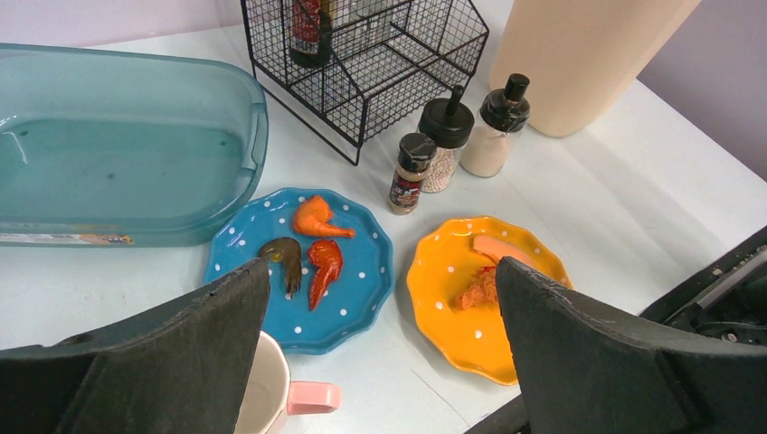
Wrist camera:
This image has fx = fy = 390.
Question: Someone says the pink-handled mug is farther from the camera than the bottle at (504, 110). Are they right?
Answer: no

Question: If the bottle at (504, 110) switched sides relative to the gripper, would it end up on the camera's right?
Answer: no

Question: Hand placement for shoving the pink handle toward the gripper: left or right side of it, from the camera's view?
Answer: left

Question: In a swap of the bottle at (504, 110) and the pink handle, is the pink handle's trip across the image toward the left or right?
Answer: right

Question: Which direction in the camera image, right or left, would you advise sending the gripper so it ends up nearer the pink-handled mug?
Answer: left

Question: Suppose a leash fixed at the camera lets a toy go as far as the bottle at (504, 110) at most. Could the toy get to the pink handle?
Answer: yes

